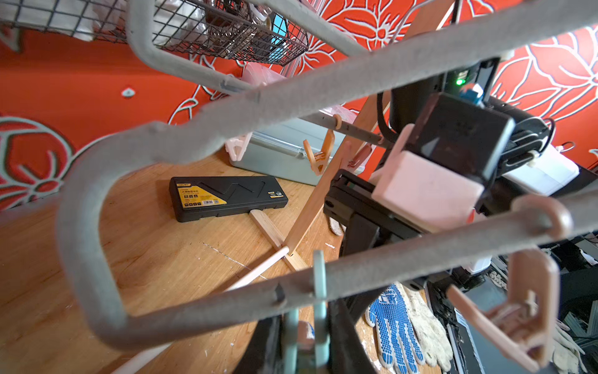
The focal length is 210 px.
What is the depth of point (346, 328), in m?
0.071
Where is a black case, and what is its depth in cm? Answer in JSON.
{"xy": [226, 197], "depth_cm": 43.5}
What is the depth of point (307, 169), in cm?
61.8
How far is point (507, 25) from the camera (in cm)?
6.1
